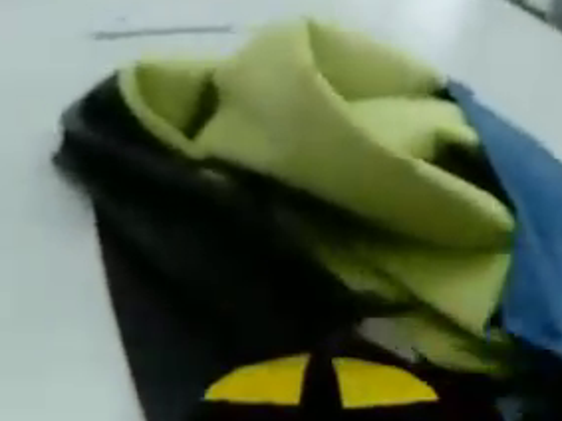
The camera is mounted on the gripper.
In this picture, how far from the camera is the spot at pixel 130,38 (m)?
about 0.313m
Which one is farther, camera-wise: the spot at pixel 559,280 or the spot at pixel 185,279?
the spot at pixel 185,279
From where this photo was taken, how far away is the spot at pixel 308,0 (m)?
about 0.434m
Roughly how much farther back than the spot at pixel 269,352 is the spot at pixel 106,16 (m)?
about 0.208m
